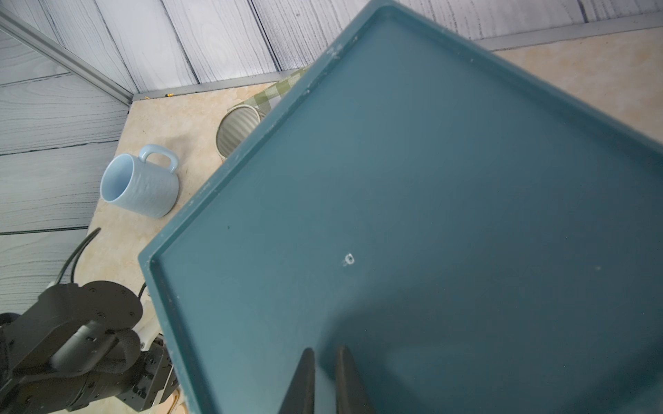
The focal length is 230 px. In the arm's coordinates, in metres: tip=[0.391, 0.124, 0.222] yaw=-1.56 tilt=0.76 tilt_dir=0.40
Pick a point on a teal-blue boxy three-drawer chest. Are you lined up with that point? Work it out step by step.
Teal-blue boxy three-drawer chest: at (449, 171)
Where the gripper would land, going straight down: (330, 350)
Gap right in the image: about 0.052 m
Gap up in the image: about 0.070 m
Image right, in the arm's axes = (cos(yaw), sin(yaw)) = (cos(-1.56), sin(-1.56)) = (0.011, -1.000)
Image up, in the arm's axes = (-sin(yaw), cos(yaw)) = (1.000, 0.011)
Move = gap right * image right + gap up * image up = 0.052 * (0.011, -1.000) + 0.070 * (1.000, 0.011) = (0.071, -0.051) m
Target = tip + move = (0.391, 0.124) + (0.071, -0.051) = (0.462, 0.073) m
Distance to move = sqrt(0.071^2 + (-0.051)^2) = 0.087 m
Lined up (within 0.02 m)? 0.087 >= 0.02, so no
